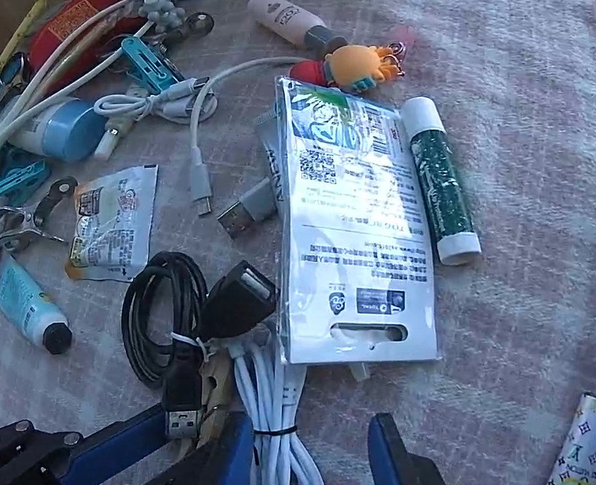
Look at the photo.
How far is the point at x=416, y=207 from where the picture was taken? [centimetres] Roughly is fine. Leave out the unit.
14
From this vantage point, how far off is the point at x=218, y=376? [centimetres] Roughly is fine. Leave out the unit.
14
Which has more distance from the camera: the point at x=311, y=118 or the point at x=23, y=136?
point at x=23, y=136
